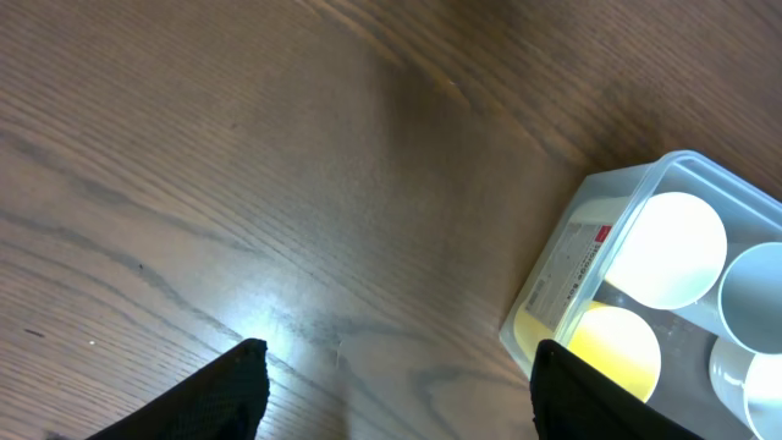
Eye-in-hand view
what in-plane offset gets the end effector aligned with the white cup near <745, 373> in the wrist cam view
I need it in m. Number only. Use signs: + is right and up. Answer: (0.275, -0.170)
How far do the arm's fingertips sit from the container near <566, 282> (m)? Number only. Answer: 0.208
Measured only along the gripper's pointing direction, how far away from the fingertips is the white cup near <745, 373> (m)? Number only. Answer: 0.153
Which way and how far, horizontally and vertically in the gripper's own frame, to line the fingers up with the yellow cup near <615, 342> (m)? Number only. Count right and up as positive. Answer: (0.144, -0.111)
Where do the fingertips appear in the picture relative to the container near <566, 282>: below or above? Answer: below
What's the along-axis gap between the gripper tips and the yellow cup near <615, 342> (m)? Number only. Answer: 0.124
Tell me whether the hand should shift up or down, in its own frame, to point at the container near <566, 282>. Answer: down
